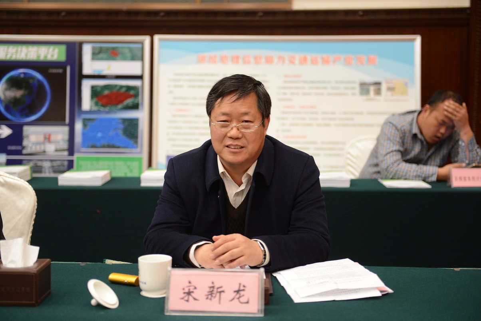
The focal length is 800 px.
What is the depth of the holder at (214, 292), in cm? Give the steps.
Endpoints: (167, 291), (263, 292)
Physical span ≈ 20.1 cm
Apparent span = √((263 - 167)² + (292 - 291)²) = 96 px
Distance from the camera = focal length × physical span / apparent span = 800 × 20.1 / 96 = 167.5 cm
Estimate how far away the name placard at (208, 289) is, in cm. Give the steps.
Endpoints: (167, 292), (264, 292)
Physical span ≈ 20.2 cm
Apparent span = 264 - 167 = 97 px
Distance from the camera = focal length × physical span / apparent span = 800 × 20.2 / 97 = 166.6 cm
